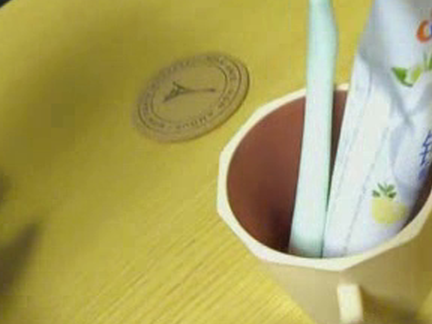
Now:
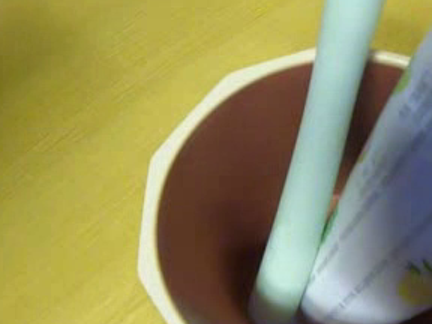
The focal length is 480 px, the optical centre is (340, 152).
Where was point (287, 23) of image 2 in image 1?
out of view
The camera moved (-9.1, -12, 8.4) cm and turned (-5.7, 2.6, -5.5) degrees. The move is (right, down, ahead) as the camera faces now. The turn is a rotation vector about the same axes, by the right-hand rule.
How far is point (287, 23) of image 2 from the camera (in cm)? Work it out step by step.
Same point in image 1: out of view, so can't triangulate
Depth by eye ~ 31.5 cm
